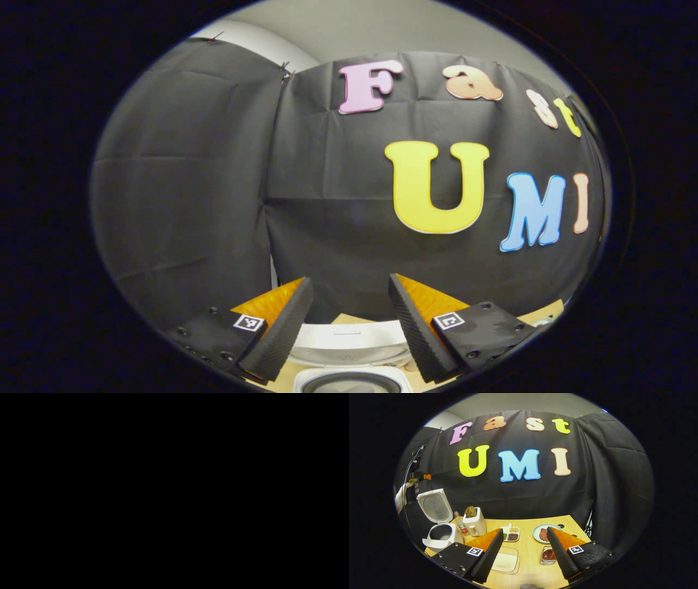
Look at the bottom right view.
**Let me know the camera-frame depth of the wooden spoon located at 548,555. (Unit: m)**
It's about 0.30 m away.

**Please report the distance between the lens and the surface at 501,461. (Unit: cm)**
68 cm from the camera.

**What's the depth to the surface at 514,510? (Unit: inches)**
Roughly 32 in from the viewpoint.

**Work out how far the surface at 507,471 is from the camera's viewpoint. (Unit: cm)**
I'd say 71 cm.

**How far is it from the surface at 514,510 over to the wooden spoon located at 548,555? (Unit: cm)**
56 cm or so.

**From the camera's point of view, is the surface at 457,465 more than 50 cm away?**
Yep.

